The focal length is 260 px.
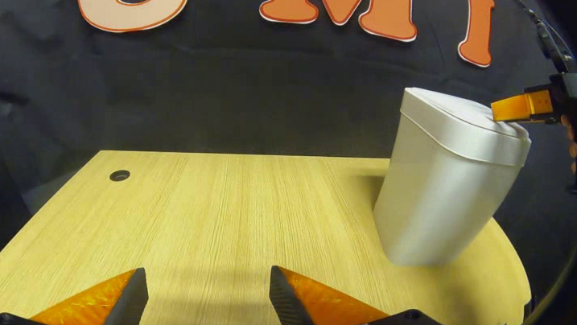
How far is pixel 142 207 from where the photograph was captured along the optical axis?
1.376 ft

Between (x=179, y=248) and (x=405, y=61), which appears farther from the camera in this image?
(x=405, y=61)

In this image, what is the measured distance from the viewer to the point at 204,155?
0.60m

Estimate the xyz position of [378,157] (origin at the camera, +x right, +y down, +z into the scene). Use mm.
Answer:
(247, -15, 670)

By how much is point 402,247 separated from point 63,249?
0.56 m

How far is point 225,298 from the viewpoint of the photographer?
29.1 centimetres

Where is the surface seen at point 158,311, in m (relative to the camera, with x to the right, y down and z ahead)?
(-0.147, 0.221, 0.246)

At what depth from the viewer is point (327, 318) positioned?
0.306 ft

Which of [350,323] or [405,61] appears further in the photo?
[405,61]

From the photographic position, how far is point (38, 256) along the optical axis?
0.788 feet

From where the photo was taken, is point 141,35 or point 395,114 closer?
point 141,35

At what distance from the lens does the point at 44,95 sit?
1.206 ft

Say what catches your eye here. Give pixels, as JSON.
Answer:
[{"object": "garbage bin", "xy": [446, 189]}]

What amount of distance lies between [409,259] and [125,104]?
658 millimetres

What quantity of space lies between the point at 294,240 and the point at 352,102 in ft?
1.18

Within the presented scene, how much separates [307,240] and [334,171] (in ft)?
0.82

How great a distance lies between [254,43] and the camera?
45.4 cm

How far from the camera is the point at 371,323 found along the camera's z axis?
8.1 cm
